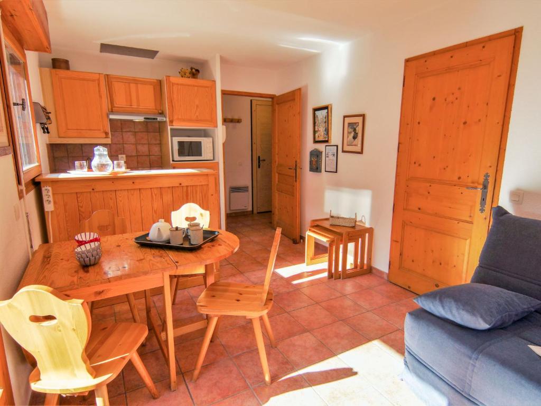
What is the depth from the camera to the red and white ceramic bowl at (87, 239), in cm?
173.6
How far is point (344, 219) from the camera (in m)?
3.39
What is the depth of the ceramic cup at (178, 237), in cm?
186.8
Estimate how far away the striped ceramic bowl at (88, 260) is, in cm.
159.2
